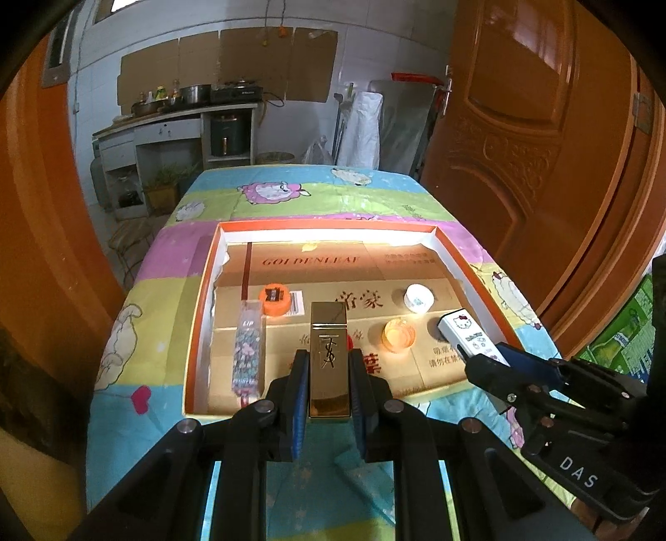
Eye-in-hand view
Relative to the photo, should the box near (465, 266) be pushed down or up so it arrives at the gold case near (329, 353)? Down.
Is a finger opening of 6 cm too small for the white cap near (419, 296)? No.
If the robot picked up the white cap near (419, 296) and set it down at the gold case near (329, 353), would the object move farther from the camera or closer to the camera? Closer.
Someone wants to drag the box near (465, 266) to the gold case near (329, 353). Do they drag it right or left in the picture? Left.
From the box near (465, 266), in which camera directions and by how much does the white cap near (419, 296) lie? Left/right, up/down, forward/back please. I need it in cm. Left: 7.8 cm, then down: 3.7 cm, then back: 3.7 cm.
